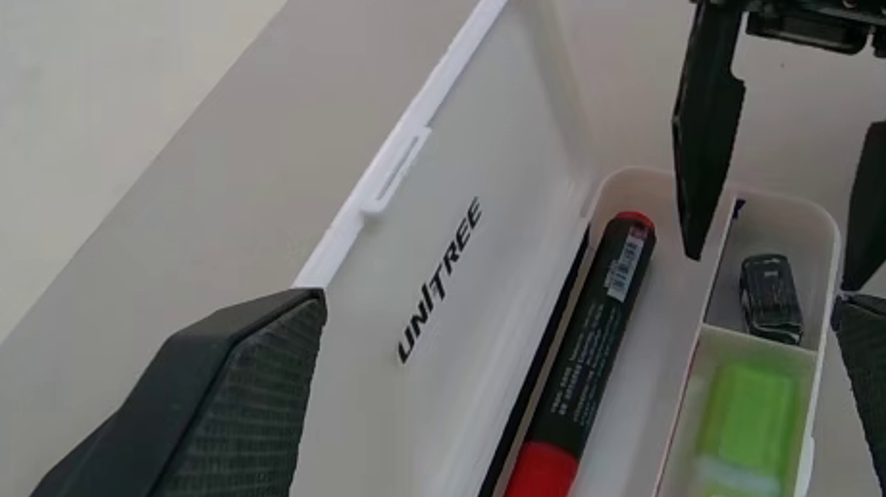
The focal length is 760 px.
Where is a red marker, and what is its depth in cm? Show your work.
Position in the image: (547, 459)
Opposite edges: (548, 380), (600, 399)
Size in the image = √((600 - 548)² + (399 - 380)²) = 55 px
Actual size ≈ 1.7 cm
Depth = focal length · actual size / size in the image = 760 · 1.7 / 55 = 23.5 cm
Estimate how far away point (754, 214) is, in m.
0.269
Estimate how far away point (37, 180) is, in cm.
32.0
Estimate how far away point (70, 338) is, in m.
0.275
